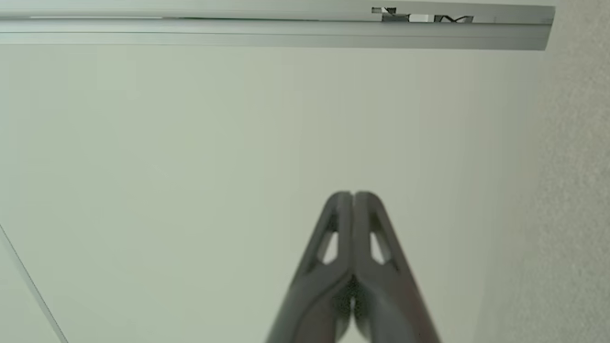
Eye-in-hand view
Operator: At which pixel can you see a pale rail, and how far away, in millimeters? Answer "null" if you can't see it.
Robot: [159, 22], 703 mm
